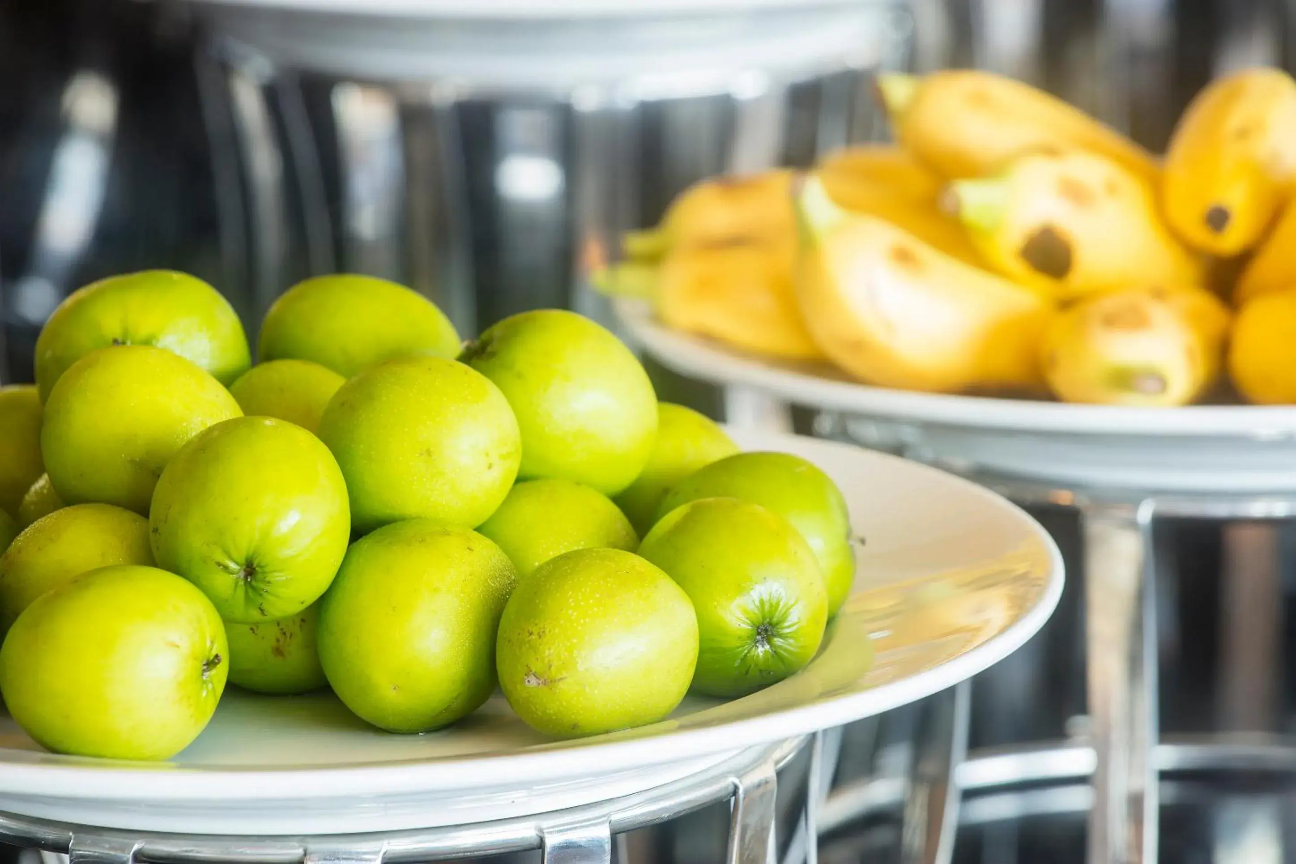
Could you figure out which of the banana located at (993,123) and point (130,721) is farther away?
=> the banana located at (993,123)
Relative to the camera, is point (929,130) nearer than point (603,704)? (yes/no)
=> no
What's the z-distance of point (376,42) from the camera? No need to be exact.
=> 86 centimeters
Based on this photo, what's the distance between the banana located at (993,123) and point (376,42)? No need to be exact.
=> 27 centimeters
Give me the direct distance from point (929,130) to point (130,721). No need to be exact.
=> 36 centimeters
